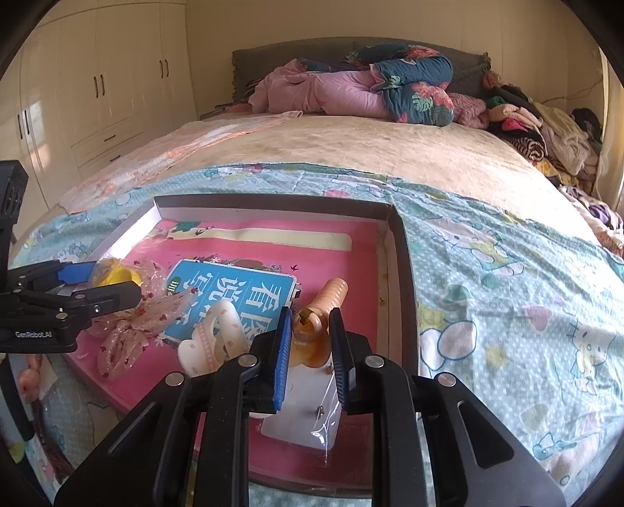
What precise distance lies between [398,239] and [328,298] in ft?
0.275

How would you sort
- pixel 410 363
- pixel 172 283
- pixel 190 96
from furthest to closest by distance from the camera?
pixel 190 96, pixel 172 283, pixel 410 363

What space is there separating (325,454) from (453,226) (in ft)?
0.855

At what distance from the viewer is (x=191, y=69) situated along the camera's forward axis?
187.4 centimetres

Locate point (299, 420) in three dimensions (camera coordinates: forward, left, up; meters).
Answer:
(0.101, 0.005, -0.084)

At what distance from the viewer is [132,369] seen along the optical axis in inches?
4.99

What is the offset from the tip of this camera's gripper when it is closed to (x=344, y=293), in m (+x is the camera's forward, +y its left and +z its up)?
(0.037, -0.023, 0.010)

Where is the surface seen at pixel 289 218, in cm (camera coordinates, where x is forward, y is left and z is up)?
(24.9, 2.1, 3.9)

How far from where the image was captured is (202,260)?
215 millimetres

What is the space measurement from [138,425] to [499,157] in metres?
0.907

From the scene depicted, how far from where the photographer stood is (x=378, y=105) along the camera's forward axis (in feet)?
2.857

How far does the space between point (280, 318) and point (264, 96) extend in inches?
60.12

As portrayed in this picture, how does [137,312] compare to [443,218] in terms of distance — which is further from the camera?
[443,218]

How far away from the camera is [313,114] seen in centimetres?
101.3

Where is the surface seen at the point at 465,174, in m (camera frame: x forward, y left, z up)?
(0.399, -0.321, 0.167)

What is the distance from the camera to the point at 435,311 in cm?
16.2

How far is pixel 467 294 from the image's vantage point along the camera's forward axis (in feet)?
0.546

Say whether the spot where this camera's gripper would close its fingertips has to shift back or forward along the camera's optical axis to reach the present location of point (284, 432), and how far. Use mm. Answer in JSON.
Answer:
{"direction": "back", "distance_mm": 31}

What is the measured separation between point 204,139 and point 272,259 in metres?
0.702

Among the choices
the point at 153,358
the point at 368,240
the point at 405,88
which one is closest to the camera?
the point at 153,358

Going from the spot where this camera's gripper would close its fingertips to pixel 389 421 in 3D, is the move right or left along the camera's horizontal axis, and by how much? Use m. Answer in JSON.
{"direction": "right", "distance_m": 0.020}

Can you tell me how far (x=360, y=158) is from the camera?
429 millimetres

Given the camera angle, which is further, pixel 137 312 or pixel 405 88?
pixel 405 88

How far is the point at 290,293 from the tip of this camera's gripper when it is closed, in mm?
57

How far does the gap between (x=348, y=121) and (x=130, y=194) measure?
0.793 meters

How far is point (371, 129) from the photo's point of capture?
0.684m
